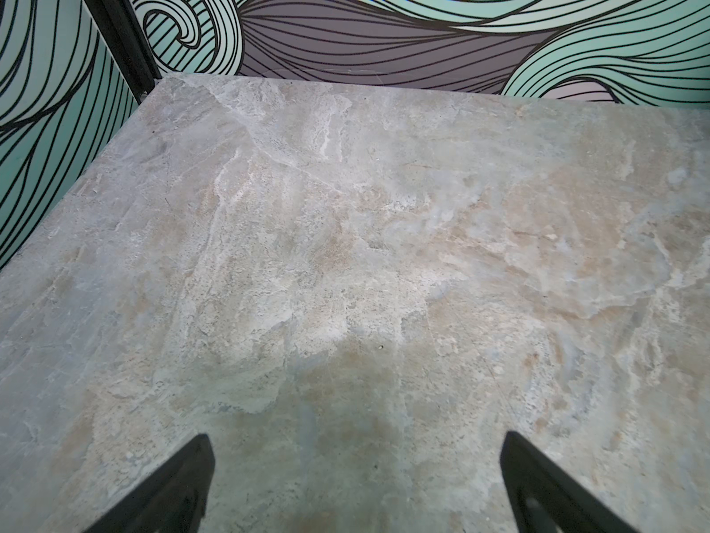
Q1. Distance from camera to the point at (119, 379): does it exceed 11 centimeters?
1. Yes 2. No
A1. 1.

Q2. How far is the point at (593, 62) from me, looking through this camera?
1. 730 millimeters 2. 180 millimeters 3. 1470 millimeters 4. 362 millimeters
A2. 4.

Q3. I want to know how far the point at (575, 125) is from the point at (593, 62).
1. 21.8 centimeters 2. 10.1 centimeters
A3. 2.

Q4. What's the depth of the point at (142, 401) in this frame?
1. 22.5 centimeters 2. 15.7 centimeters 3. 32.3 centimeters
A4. 2.

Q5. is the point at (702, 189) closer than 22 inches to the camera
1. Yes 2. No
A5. 1.

